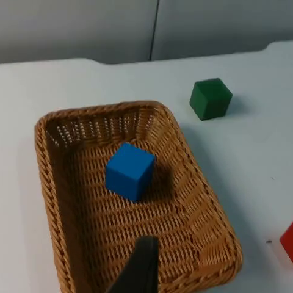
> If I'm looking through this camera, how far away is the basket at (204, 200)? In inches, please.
Depth: 18.4 in.
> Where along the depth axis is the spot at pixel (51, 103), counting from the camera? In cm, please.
Roughly 64.9 cm.
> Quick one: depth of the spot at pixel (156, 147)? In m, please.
I'd estimate 0.581 m.
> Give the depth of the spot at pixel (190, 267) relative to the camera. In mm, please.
458 mm or so.
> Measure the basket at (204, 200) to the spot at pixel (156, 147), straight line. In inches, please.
About 5.6 in.
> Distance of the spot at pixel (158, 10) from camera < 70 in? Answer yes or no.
yes
